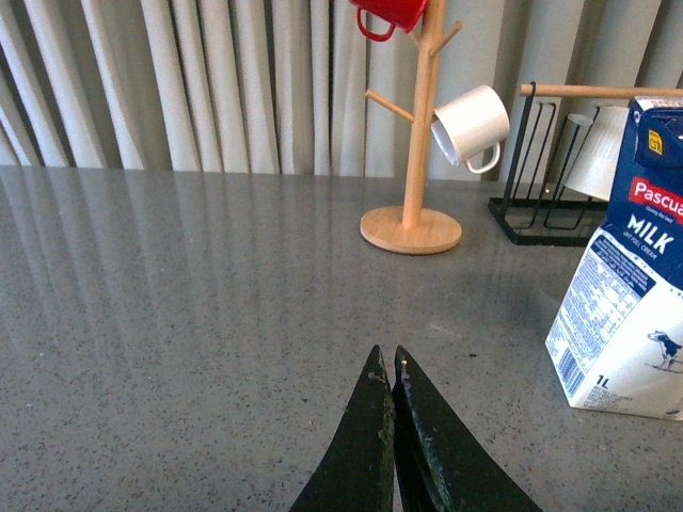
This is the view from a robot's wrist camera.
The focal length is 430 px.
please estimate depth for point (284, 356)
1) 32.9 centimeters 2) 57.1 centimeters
1) 32.9 centimeters
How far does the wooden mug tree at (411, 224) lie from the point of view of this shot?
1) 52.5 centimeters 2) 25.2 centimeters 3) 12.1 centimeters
1) 52.5 centimeters
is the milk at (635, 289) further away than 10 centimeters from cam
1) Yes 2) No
1) Yes
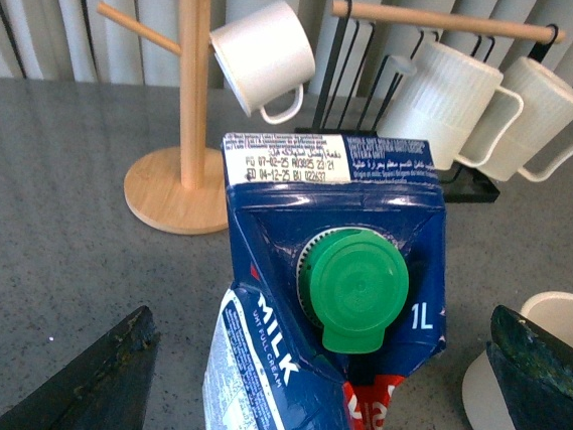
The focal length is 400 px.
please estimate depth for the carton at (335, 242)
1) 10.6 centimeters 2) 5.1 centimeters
1) 10.6 centimeters
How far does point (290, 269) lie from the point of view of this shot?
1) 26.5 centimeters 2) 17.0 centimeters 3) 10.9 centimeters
3) 10.9 centimeters
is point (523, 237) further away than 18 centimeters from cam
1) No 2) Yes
2) Yes
